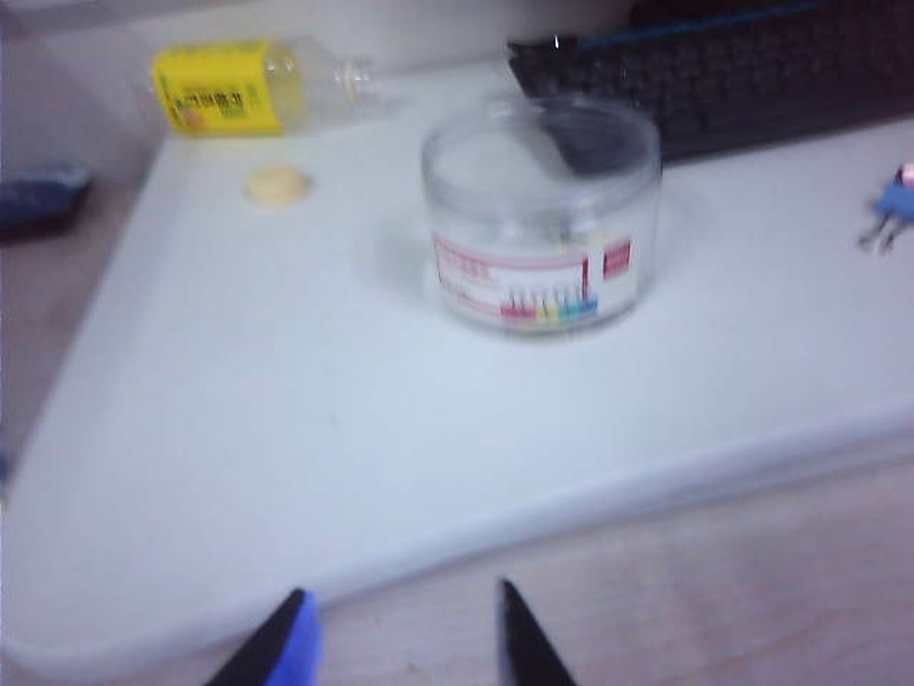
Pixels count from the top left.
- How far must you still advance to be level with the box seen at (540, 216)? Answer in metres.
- 0.167 m.
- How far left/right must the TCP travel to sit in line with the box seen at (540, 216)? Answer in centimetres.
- Probably 3.4 cm to the right.
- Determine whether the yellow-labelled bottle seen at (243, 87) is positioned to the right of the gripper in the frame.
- no
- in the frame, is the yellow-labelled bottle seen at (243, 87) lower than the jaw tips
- No.
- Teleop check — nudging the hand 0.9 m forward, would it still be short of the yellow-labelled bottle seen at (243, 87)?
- no
